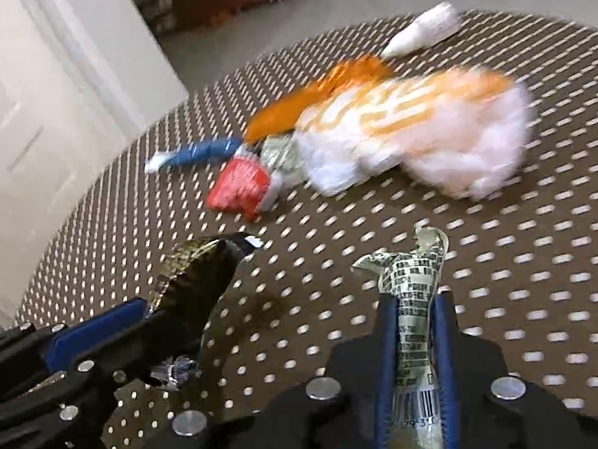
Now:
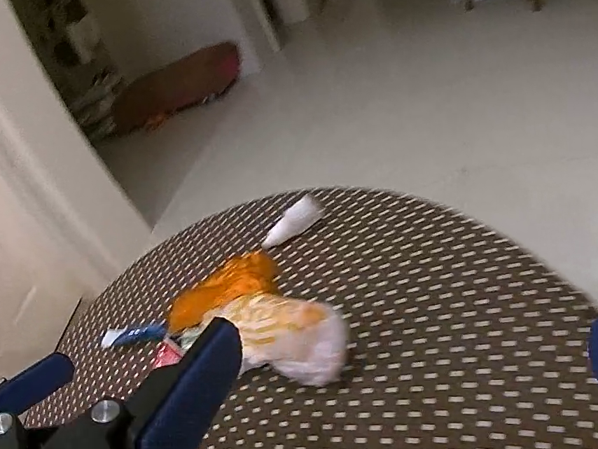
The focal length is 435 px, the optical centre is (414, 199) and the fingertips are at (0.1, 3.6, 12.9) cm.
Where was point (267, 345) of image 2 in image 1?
[411, 128]
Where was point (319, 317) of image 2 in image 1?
[499, 87]
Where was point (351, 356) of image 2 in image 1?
[523, 163]
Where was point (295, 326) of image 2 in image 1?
[468, 93]
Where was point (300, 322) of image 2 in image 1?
[475, 88]
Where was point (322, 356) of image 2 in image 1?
[492, 147]
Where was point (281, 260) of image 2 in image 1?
[405, 70]
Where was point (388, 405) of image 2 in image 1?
[579, 228]
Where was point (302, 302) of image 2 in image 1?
[475, 68]
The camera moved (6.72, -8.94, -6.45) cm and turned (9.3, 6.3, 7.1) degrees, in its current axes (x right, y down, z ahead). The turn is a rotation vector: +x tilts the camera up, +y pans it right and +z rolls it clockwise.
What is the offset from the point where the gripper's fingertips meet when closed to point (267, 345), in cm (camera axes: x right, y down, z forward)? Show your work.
In image 1: (411, 128)
Lens distortion: too large to triangulate
Estimated depth ≈ 25.9 cm
Right of the camera ≈ -9.5 cm
Down from the camera ≈ 9.5 cm
Offset = (right, down, depth) - fingertips = (-9.5, 9.5, 25.9) - (0.1, 3.6, 12.9) = (-9.6, 5.9, 13.0) cm
If I closed now, would that point be between the fingertips? no
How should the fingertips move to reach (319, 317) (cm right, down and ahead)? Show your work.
In image 1: (499, 87)
Lens distortion: small
Without the rotation = (499, 87) rotated by (-9.3, -6.3, -7.1) degrees = (439, 155)
Parallax in y = 155 - 317 = -162 px
Pixels from centre = 155 - 199 = -44 px
Depth = (focal length * move down - pixels from centre * move ahead) / parallax = (435 * (-8.94) - (-44) * (-6.45)) / (-162) = (-3888.9 - 283.8) / (-162) = -4172.7 / (-162) = 25.8 cm
Right of the camera ≈ -5.8 cm
Down from the camera ≈ 7.3 cm
Offset = (right, down, depth) - fingertips = (-5.8, 7.3, 25.8) - (0.1, 3.6, 12.9) = (-5.9, 3.7, 12.9) cm
If I closed now, would that point be between the fingertips? no
